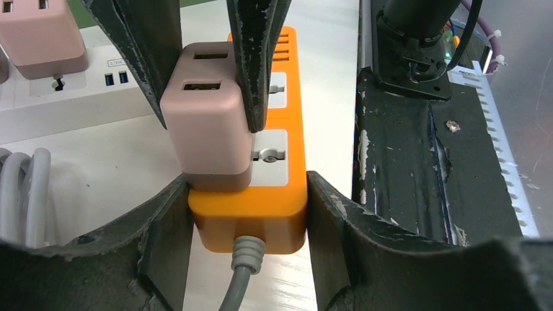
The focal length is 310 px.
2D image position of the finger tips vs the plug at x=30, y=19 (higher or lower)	lower
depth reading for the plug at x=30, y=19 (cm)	17.6
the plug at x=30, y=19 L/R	left
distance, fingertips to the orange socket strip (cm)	3.3
